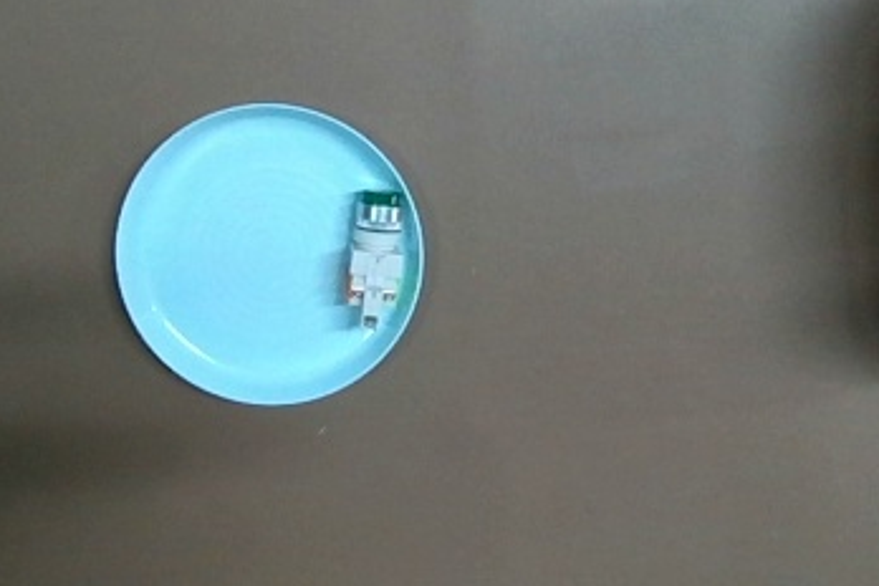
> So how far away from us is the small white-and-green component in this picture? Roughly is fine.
57 cm
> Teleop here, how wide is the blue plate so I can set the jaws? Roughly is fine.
19 cm
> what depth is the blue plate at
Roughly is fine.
60 cm
